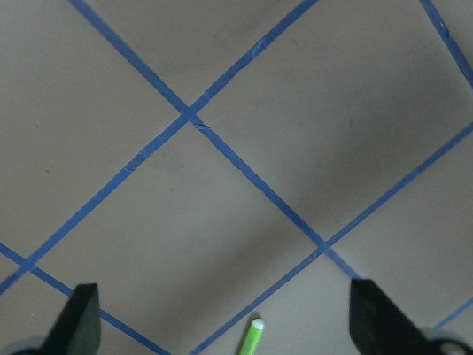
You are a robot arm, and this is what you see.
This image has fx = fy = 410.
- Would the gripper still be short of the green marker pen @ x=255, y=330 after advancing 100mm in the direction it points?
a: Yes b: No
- a
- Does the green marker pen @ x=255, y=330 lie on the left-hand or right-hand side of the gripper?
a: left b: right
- b
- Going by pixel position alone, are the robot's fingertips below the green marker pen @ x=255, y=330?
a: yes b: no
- b
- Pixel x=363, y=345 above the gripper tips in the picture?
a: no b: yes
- a
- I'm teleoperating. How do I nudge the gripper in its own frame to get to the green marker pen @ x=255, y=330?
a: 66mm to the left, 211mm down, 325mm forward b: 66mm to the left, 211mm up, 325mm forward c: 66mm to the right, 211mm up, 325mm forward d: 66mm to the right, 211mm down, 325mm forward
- d
